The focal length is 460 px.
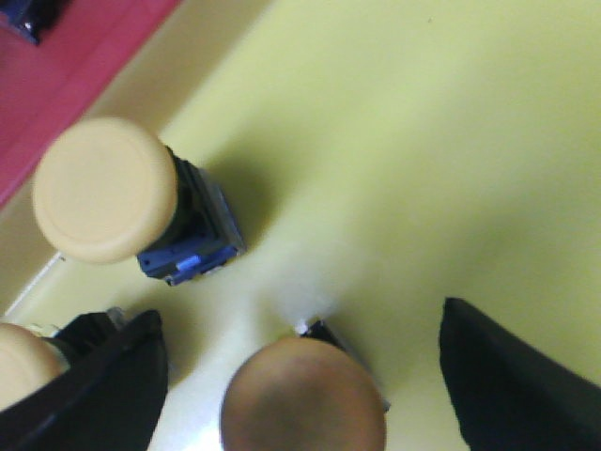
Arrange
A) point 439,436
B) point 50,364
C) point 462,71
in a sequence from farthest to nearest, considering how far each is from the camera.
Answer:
point 462,71 → point 439,436 → point 50,364

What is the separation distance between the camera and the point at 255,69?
0.203 meters

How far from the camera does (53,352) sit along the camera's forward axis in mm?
123

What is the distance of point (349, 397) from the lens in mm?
113

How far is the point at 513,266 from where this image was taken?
0.561 ft

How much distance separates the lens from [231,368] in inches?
7.12

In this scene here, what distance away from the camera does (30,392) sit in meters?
0.114

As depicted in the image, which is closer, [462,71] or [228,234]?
[228,234]

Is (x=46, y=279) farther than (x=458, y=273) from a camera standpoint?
Yes

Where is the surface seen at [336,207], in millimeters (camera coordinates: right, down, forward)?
(16, -3, 186)

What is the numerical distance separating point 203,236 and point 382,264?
7.0 centimetres

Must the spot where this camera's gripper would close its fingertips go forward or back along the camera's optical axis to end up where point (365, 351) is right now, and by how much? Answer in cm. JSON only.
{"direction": "forward", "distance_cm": 5.8}

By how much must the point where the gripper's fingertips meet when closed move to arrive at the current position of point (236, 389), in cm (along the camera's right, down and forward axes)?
(-1.9, 1.3, 0.3)

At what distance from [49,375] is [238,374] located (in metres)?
0.047

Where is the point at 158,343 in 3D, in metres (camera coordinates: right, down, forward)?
(-0.032, 0.030, 0.107)

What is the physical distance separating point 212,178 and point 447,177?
9.6cm

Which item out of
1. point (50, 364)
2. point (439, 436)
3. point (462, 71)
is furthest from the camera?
point (462, 71)

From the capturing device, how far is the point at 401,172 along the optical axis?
0.606 feet

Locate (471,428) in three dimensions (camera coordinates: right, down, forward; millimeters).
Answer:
(37, 46, 100)

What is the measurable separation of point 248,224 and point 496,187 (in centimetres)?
9.8

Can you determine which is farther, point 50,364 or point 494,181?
point 494,181

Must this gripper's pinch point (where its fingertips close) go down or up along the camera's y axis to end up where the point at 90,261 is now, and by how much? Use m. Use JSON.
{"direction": "up", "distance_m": 0.020}

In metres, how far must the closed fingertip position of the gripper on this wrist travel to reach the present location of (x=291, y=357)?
0.006

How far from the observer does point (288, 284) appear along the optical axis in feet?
0.603

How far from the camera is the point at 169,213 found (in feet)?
0.397

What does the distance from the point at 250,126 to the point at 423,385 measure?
0.405 feet

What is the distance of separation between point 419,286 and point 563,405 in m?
0.107
